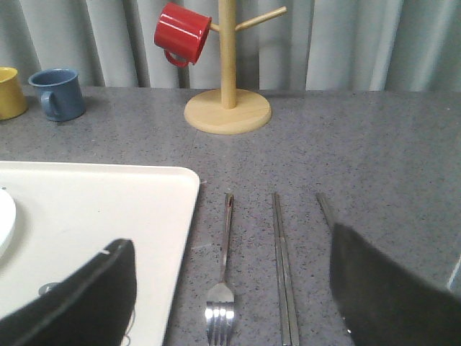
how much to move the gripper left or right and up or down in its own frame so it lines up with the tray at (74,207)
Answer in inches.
left 7.3 inches; down 4.8 inches
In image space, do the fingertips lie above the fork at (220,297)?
yes
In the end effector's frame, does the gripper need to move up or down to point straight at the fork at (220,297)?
down
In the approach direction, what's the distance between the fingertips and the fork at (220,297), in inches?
approx. 6.3 inches
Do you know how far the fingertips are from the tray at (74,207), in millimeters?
approx. 355 millimeters
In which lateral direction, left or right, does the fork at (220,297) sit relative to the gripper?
left
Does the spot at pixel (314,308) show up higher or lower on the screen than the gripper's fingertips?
lower
